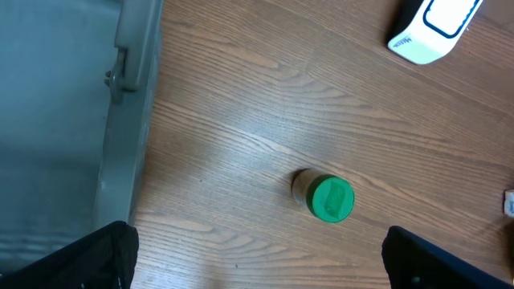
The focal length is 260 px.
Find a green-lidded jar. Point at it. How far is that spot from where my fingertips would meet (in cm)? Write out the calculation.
Where the fingertips would meet: at (255, 237), depth ≈ 9.5 cm
Green-lidded jar: at (324, 193), depth ≈ 36.1 cm
Ahead = object depth - fingertip depth = 36.1 - 9.5 = 26.6 cm
Right of the fingertips ≈ 9.2 cm
Down from the fingertips ≈ 3.4 cm
Straight-line distance = √(ahead² + right² + down²) = √(26.6² + 9.2² + 3.4²) = 28.4 cm
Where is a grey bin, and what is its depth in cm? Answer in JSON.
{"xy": [75, 120], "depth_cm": 35.9}
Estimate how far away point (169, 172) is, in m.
0.397
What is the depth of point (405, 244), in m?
0.083
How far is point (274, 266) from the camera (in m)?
0.441
